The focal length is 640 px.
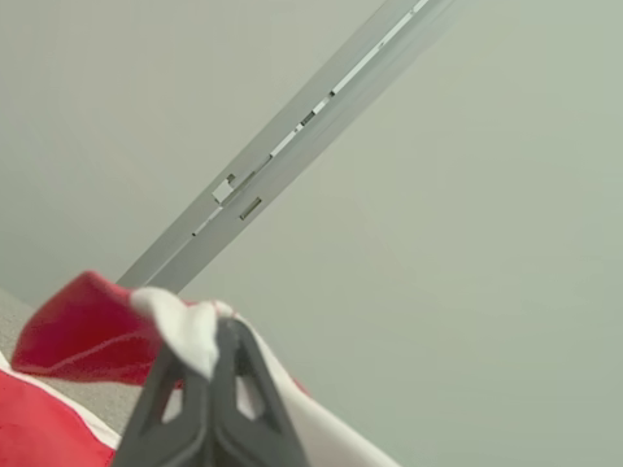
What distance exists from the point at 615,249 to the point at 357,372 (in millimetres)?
416

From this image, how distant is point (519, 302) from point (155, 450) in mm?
1000

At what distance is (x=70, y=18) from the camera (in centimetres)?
62.3

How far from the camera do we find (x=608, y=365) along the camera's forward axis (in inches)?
44.96

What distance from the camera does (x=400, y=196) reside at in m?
0.86

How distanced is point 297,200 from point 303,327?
0.20 metres

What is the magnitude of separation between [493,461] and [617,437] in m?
0.25

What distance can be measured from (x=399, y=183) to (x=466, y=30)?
18.8cm

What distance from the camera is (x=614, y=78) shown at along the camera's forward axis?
897mm

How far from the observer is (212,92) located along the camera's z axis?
0.71m

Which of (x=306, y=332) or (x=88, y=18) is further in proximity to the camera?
(x=306, y=332)

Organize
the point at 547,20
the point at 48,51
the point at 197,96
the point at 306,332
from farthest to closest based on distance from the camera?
the point at 306,332 > the point at 547,20 > the point at 197,96 > the point at 48,51

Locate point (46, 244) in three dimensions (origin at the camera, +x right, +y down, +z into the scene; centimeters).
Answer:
(-30.9, 1.0, 71.1)

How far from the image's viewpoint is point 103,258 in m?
0.74

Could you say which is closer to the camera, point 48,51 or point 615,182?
point 48,51

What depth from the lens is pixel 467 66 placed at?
0.82 meters

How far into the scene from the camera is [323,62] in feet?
2.45

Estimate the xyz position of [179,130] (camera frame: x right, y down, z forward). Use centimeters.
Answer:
(-14.7, -11.7, 71.5)

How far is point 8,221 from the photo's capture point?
68.2cm

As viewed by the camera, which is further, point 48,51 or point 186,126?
point 186,126

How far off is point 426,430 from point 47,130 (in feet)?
2.53

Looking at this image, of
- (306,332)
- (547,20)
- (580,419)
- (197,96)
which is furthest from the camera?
(580,419)

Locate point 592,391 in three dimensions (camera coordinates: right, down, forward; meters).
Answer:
(0.474, 0.272, 1.163)
